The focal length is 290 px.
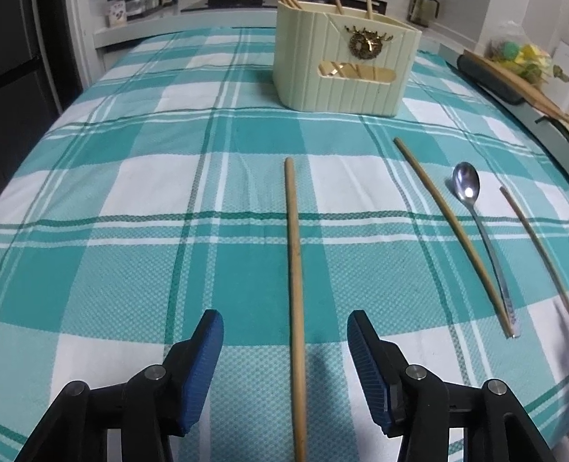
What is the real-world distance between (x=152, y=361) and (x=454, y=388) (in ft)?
0.47

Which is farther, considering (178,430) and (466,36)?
(466,36)

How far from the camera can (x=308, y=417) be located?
0.12 metres

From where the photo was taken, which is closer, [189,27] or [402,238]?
[402,238]

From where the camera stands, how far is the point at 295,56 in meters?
0.27

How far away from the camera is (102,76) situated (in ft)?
1.35

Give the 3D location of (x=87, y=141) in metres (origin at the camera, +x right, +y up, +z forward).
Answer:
(-0.227, 0.107, 0.265)

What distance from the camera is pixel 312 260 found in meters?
0.18

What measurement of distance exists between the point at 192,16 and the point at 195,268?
734 mm

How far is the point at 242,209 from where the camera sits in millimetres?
210

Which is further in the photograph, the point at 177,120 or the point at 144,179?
the point at 177,120

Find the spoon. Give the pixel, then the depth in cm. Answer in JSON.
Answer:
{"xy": [466, 183], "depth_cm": 23.7}

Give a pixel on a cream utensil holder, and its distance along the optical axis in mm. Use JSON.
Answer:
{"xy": [343, 63], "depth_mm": 273}

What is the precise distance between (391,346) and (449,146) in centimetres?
31.4

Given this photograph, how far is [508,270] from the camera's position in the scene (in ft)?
0.63

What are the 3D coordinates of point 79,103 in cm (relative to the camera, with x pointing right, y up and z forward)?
(-31.6, 20.2, 33.1)

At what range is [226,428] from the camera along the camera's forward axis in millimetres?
114

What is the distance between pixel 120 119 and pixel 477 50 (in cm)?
111.8

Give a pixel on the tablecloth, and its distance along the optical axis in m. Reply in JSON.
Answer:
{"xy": [122, 214], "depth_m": 0.198}

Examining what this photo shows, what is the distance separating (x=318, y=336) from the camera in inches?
5.97
